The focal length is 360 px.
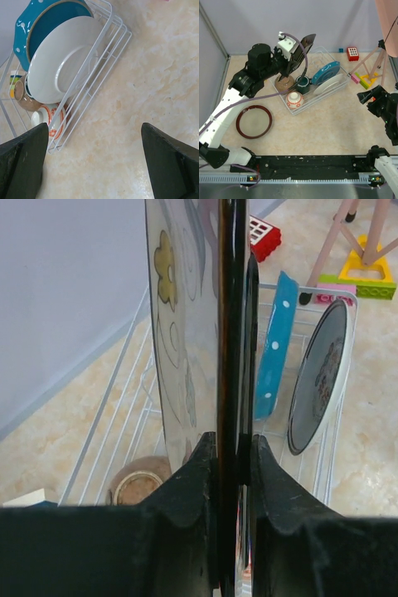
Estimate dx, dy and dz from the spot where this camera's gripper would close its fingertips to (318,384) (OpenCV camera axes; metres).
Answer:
(0.117, -0.034, 0.234)

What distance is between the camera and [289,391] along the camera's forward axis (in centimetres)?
55.1

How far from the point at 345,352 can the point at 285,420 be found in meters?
0.21

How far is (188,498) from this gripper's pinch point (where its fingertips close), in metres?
0.07

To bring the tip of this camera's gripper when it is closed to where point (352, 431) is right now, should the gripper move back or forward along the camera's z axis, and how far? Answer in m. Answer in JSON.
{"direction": "forward", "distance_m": 0.357}

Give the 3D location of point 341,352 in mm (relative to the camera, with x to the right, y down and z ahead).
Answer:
(143, -45, 348)

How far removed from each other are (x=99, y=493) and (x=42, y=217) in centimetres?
38.8

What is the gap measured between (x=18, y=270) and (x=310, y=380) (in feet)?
1.36

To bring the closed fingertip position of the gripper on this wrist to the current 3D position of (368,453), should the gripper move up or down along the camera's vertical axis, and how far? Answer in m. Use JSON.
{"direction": "down", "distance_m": 0.059}

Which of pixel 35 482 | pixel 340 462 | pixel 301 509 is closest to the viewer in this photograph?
pixel 301 509

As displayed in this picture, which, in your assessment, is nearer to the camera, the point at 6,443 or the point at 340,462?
the point at 340,462

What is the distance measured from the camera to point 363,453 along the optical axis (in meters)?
0.49

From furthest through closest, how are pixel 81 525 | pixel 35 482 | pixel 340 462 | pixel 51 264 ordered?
1. pixel 35 482
2. pixel 51 264
3. pixel 340 462
4. pixel 81 525

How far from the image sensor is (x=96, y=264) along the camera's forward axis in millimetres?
581

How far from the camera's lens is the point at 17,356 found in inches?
23.20

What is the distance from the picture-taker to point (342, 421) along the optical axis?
0.52 meters

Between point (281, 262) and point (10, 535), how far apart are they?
70.2 cm

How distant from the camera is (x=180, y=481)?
0.09 m

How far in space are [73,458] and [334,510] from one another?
1.862ft

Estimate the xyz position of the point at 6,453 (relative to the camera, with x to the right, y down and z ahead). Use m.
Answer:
(-0.313, 0.091, 0.619)

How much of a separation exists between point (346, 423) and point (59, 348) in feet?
1.59

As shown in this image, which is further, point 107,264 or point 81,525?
point 107,264

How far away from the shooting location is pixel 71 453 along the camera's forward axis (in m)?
0.59

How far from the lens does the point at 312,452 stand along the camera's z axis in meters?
0.51

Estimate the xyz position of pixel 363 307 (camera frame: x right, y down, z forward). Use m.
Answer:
(0.281, -0.153, 0.584)

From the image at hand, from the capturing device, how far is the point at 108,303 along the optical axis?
64.2 centimetres

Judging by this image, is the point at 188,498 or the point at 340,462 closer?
the point at 188,498
